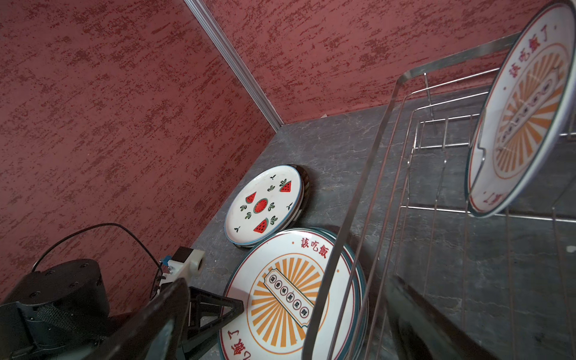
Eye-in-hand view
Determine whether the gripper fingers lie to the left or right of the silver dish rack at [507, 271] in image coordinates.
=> left
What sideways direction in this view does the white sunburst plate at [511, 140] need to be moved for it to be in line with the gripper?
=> left
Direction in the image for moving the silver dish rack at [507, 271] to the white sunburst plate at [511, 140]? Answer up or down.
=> up
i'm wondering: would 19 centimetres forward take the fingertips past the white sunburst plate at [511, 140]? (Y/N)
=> Y.
